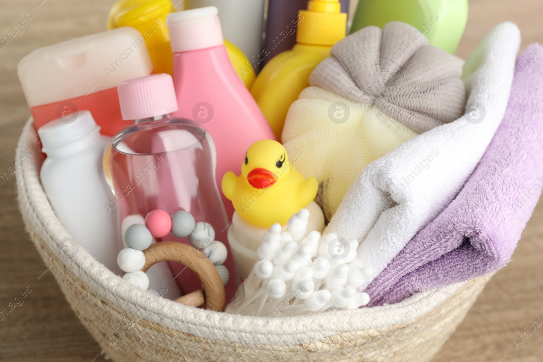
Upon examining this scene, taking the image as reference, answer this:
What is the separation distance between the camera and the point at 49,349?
1.50ft

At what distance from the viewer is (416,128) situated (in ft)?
1.14

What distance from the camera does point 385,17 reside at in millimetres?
451

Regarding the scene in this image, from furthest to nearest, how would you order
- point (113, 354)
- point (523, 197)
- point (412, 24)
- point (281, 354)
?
point (412, 24) > point (113, 354) > point (523, 197) > point (281, 354)

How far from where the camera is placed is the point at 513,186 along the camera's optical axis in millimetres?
304

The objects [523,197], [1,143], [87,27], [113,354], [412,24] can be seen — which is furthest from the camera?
[87,27]

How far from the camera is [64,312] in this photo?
0.50m

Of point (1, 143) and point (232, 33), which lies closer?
point (232, 33)

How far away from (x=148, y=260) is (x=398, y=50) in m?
0.26

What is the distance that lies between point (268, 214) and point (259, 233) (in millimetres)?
19

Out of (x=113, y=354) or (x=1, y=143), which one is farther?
(x=1, y=143)

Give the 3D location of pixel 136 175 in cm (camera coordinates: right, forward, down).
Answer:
(-11, 36, 0)

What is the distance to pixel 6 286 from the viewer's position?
521 mm

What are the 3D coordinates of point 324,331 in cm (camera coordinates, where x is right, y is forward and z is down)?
(3, 25, 9)

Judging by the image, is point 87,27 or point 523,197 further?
point 87,27

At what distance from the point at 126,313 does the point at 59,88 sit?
0.71 feet

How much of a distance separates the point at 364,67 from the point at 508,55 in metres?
0.16

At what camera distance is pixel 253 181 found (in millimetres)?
308

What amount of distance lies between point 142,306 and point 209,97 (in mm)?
200

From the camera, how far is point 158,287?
36 centimetres

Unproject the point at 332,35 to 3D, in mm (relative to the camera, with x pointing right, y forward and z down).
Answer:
(61, 431, -146)

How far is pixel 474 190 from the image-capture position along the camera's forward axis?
29 cm

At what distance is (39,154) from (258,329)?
0.30 metres
